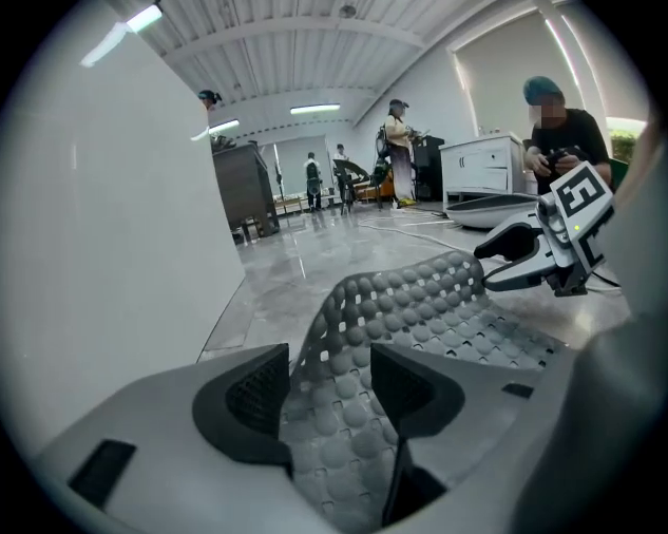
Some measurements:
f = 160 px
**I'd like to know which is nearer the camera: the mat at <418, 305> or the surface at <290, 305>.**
The mat at <418, 305>

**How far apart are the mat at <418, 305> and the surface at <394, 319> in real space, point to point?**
Around 4.4cm

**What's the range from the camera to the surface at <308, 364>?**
Around 16.6cm

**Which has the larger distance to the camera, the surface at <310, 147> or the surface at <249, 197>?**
The surface at <310, 147>

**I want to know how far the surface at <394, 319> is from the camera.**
Around 19.5cm

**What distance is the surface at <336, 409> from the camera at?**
Around 12.1cm

